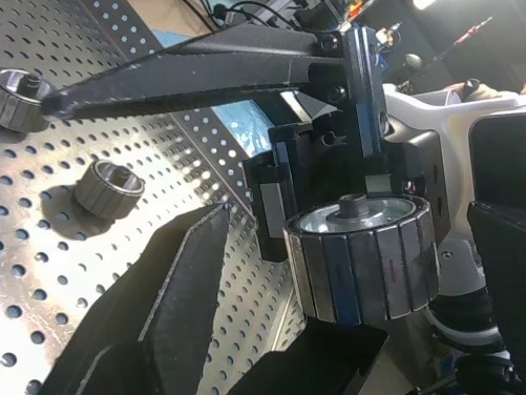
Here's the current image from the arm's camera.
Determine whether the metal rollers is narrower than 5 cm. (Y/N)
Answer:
Y
